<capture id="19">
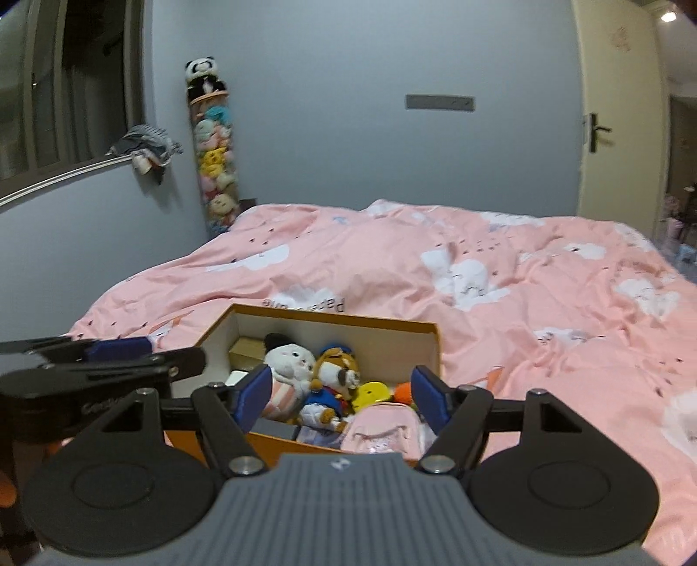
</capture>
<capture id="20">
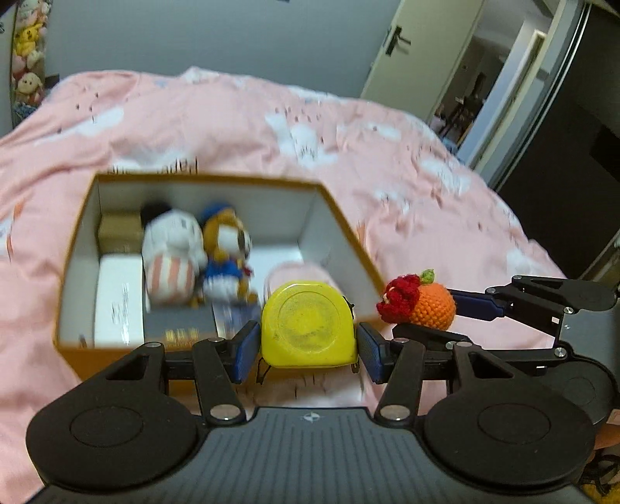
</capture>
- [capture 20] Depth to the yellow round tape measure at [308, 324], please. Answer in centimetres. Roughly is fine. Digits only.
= 14
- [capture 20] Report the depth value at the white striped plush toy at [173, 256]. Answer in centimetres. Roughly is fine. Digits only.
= 28
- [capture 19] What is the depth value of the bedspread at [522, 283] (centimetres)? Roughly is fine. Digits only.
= 67
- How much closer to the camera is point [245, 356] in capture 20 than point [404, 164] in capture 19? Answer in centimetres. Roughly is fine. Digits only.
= 179
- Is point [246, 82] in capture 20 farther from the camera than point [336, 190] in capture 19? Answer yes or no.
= no
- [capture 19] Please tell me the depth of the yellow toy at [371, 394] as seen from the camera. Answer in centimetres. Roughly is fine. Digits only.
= 42
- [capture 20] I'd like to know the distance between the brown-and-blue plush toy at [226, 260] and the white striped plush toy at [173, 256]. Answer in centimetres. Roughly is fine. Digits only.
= 6
